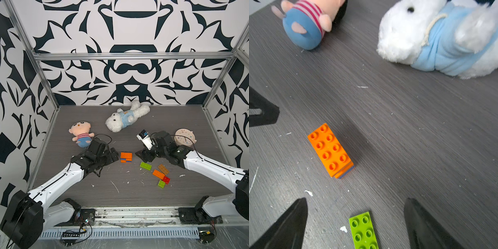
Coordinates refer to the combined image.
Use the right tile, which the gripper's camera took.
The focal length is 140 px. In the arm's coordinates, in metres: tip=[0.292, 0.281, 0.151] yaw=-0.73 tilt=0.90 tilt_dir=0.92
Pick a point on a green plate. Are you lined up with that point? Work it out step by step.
Green plate: pixel (364, 230)
Going straight down, the gripper lands at: (368, 199)
Gap right in the picture ≈ -0.007 m
Gap up in the picture ≈ -0.037 m
Picture right, in the arm's axes = (cos(yaw), sin(yaw)) = (cos(-0.73), sin(-0.73)) = (0.745, -0.667)
Picture up, in the arm's axes = (-sin(yaw), cos(yaw)) = (0.667, 0.745)
Move = gap right × picture right + gap up × picture up = -0.007 × (0.745, -0.667) + (-0.037) × (0.667, 0.745) = (-0.030, -0.023) m
Goal = tip + move = (0.292, 0.281) + (-0.030, -0.023) = (0.262, 0.258) m
Distance to move = √((-0.030)² + (-0.023)²) = 0.038 m
Lined up (within 0.02 m)? 0.038 ≥ 0.02, so no
